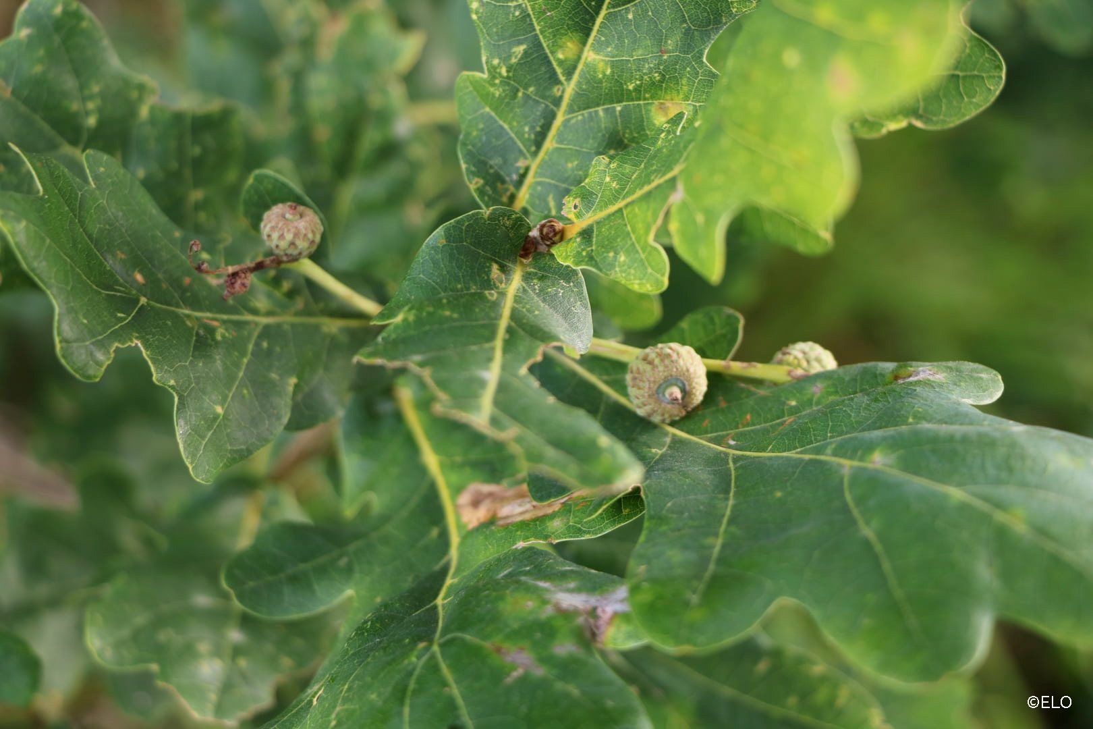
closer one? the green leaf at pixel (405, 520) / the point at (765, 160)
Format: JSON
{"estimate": "point at (765, 160)"}
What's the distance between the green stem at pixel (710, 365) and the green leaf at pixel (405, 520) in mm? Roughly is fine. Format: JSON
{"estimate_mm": 58}
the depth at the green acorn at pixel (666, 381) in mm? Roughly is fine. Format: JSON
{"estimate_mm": 169}
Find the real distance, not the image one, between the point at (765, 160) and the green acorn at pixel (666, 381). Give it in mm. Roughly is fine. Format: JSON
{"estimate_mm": 52}
